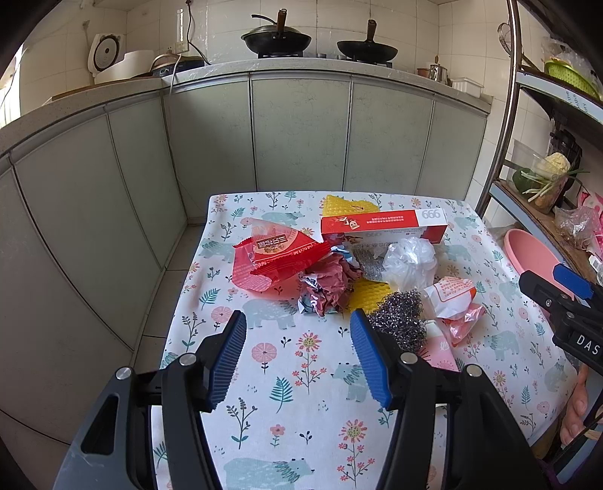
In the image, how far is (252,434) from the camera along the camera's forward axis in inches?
5.50

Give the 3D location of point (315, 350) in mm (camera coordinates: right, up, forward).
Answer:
(14, -86, 201)

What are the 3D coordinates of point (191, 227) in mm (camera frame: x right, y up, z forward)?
(-557, 152, 1103)

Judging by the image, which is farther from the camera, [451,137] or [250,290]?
[451,137]

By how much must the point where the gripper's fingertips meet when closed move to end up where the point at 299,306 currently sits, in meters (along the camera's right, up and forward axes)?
(0.001, -0.014, 0.095)

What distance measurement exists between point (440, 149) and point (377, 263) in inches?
40.33

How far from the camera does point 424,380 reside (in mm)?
62

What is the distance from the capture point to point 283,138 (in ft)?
2.832

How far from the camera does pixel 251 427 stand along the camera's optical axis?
145 millimetres

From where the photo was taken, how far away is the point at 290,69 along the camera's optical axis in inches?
26.19

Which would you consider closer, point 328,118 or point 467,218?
point 467,218

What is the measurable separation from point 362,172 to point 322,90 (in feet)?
1.375

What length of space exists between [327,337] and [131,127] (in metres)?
0.826

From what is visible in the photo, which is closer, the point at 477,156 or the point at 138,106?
the point at 138,106

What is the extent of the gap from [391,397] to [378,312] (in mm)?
118

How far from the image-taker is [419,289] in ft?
0.697

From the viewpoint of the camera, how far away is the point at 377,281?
24.8 cm

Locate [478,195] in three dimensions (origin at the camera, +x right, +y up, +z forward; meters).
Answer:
(0.985, 0.336, 0.967)

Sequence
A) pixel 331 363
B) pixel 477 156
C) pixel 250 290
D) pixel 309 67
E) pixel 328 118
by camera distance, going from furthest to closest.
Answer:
pixel 477 156 > pixel 328 118 > pixel 309 67 > pixel 250 290 > pixel 331 363

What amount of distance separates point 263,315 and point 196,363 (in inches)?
6.20

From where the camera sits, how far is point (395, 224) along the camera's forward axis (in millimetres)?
221

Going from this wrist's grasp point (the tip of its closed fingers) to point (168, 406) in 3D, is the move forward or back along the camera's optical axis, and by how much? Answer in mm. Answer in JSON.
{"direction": "back", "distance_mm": 80}

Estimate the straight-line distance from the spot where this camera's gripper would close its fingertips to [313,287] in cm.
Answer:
7.2

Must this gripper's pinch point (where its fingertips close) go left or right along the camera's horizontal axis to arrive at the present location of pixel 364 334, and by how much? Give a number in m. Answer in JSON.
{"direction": "right", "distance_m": 0.029}

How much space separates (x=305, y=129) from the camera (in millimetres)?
843

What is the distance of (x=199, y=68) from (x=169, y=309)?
92.9 cm

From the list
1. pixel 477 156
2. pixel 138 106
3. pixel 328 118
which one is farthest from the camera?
pixel 477 156
